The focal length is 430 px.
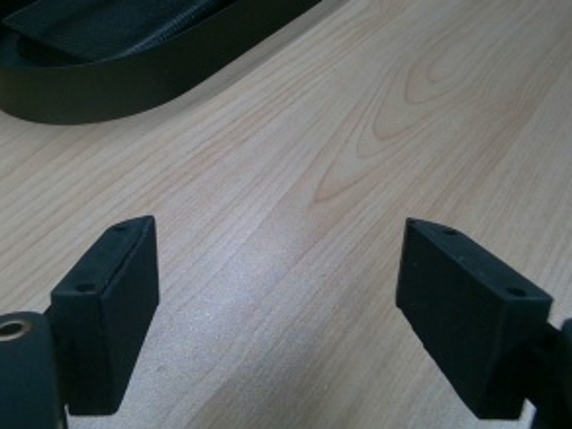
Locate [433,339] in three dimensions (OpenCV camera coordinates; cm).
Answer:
(3.0, 2.6, 9.0)

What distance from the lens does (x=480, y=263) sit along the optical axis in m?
0.08

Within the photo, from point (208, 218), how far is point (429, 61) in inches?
5.78

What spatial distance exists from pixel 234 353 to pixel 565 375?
8.8 centimetres

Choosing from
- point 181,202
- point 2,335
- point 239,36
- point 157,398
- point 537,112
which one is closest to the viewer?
point 2,335

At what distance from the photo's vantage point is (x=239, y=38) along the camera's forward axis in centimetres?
22.7

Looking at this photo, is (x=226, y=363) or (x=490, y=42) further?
(x=490, y=42)

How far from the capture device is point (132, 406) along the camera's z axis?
11.9 cm

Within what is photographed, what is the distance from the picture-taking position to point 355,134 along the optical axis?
0.639ft

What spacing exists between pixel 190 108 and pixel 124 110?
0.03 meters

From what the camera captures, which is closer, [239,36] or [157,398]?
[157,398]

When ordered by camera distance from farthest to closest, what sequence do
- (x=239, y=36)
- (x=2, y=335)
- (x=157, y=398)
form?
(x=239, y=36), (x=157, y=398), (x=2, y=335)

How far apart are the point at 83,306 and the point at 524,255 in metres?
0.14

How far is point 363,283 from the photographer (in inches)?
5.79

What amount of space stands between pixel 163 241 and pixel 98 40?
121mm

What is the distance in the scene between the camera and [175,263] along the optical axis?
0.15 m

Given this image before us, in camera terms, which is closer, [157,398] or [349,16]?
[157,398]

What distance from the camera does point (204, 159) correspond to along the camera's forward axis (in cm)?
18.4

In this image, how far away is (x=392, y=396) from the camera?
0.407ft

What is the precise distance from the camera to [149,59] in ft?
0.62

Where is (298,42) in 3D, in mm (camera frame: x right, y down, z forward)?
(6, -97, 244)

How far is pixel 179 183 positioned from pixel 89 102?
6.3 cm

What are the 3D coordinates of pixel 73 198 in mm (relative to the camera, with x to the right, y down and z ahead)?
(-89, -7, 169)
